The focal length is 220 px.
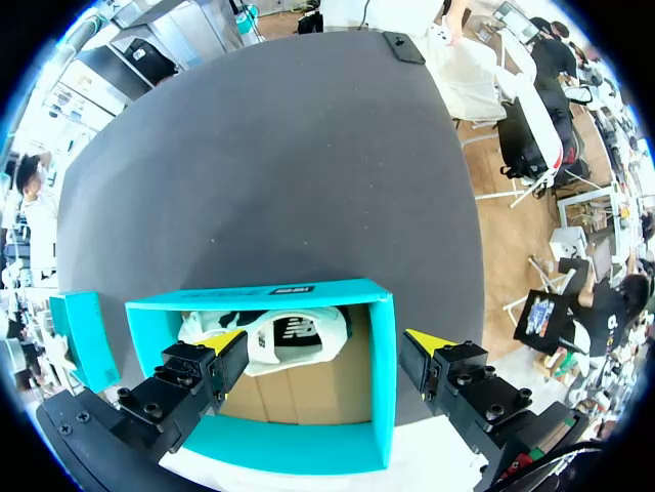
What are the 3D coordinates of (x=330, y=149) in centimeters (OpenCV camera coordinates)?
(0.8, -17.8, 35.0)

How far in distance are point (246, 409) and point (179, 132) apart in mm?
629

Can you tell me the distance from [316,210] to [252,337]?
0.216m

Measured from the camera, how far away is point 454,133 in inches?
13.45

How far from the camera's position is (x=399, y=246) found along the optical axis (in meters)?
0.341

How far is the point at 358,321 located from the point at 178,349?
0.302 meters

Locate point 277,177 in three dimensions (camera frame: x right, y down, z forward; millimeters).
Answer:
(-82, -126, 352)

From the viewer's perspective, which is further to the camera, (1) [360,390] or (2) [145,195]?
(2) [145,195]

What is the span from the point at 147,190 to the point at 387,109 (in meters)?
0.555

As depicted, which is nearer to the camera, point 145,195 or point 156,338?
point 156,338

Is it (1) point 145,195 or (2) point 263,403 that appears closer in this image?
(2) point 263,403

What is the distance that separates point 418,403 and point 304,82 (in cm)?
70.1

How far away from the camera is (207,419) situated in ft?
1.014

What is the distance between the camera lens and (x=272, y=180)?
352 mm

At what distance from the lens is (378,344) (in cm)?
26.7

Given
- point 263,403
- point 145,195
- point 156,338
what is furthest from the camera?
point 145,195

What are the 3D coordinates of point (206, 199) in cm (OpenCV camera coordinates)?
(-22.5, -9.8, 35.7)

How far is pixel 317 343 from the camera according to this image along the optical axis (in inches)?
11.37

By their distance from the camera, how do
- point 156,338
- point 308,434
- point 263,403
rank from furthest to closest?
point 263,403 → point 308,434 → point 156,338

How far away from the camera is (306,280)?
1.133ft

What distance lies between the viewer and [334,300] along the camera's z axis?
205mm

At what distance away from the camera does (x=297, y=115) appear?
35.4 cm

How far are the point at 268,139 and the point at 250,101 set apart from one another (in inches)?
4.82
